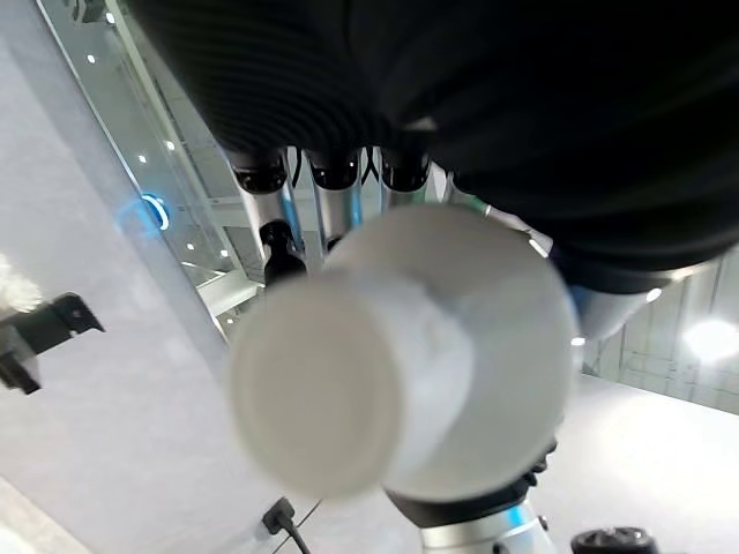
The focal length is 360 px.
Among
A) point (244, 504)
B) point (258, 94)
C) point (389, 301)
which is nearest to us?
point (258, 94)

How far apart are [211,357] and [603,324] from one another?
59.9cm

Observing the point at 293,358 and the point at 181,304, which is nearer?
the point at 293,358

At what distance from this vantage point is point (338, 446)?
76 millimetres

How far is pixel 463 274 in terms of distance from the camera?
0.086 meters

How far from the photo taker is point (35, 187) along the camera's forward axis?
15.50 inches

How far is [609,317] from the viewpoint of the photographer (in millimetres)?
76

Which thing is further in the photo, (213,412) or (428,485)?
(213,412)

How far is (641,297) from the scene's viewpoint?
7.1 cm

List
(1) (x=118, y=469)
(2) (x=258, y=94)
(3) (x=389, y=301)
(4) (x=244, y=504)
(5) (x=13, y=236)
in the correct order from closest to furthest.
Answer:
(2) (x=258, y=94) → (3) (x=389, y=301) → (5) (x=13, y=236) → (1) (x=118, y=469) → (4) (x=244, y=504)

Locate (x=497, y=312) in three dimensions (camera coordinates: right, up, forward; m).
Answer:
(0.028, -0.003, 0.086)

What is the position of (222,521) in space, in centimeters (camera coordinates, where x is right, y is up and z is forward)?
(-28.4, -40.9, 66.5)

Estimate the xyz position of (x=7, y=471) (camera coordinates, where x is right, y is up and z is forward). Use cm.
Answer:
(-42.1, -19.7, 40.5)

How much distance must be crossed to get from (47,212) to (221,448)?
43.3 centimetres

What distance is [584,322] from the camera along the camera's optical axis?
0.080 m

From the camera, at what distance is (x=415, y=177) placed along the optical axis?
103mm

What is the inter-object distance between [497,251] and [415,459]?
0.051m

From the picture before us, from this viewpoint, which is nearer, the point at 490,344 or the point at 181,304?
the point at 490,344

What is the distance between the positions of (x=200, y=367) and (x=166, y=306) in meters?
0.113

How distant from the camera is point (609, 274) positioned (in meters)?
0.064

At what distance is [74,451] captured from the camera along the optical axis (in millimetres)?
475

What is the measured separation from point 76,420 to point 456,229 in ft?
1.923
